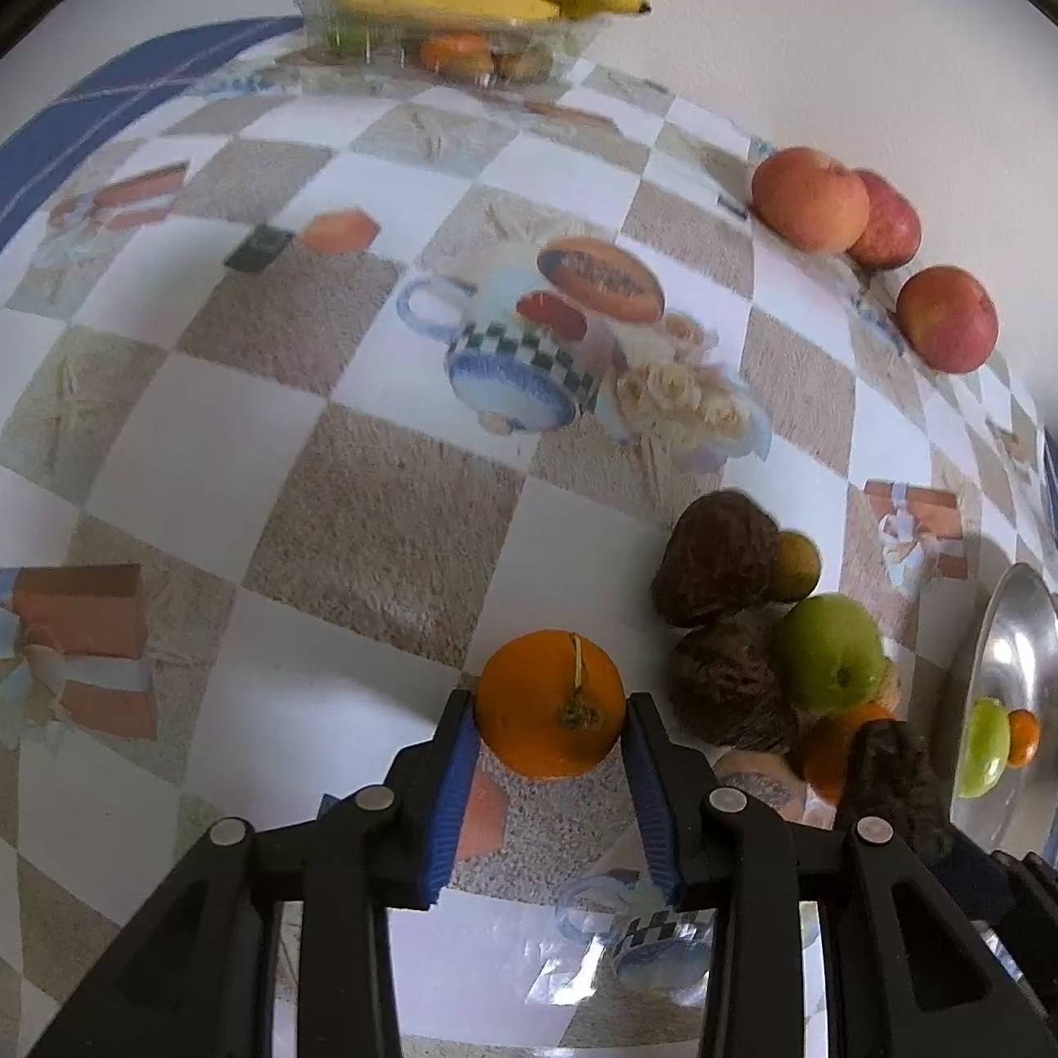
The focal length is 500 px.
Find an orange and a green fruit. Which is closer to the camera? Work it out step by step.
Orange: pixel (551, 699), depth ≈ 10.4 cm
Green fruit: pixel (831, 659), depth ≈ 12.6 cm
Comparison: 10.4 < 12.6
Answer: orange
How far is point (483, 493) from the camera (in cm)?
14.5
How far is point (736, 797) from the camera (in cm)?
7.7
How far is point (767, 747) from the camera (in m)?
0.136
